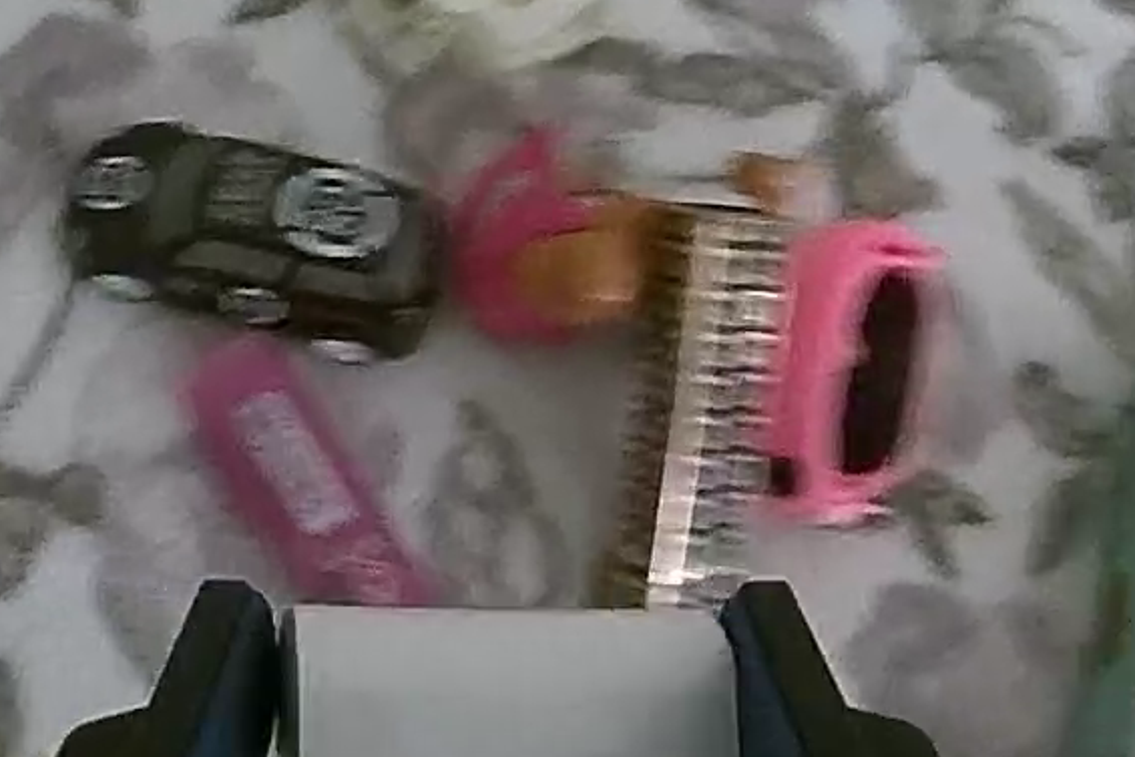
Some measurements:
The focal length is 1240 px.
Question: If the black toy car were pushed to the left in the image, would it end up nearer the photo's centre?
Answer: No.

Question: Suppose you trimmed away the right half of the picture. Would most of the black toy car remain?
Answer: Yes.

